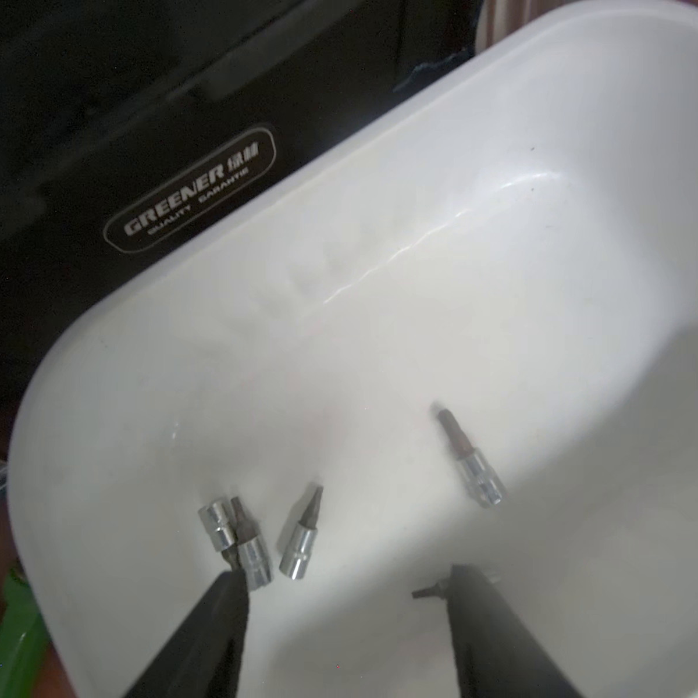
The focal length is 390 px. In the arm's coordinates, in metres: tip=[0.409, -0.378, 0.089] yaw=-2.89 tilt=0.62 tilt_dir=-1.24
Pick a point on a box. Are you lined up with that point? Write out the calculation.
Box: at (586, 241)
Where the gripper would land if lowered vertically: (362, 513)
Offset right in the image ≈ 0.098 m
Offset up in the image ≈ 0.108 m
Image right, in the arm's axes = (cos(yaw), sin(yaw)) = (cos(-2.89), sin(-2.89)) = (-0.969, -0.249)
Image up, in the arm's axes = (-sin(yaw), cos(yaw)) = (0.249, -0.969)
Move = offset right × image right + offset up × image up = 0.098 × (-0.969, -0.249) + 0.108 × (0.249, -0.969) = (-0.068, -0.129) m
New position = tip + move = (0.409, -0.378) + (-0.068, -0.129) = (0.341, -0.507) m
Length of the move = √((-0.068)² + (-0.129)²) = 0.146 m
Lined up (within 0.02 m)? 0.146 ≥ 0.02, so no
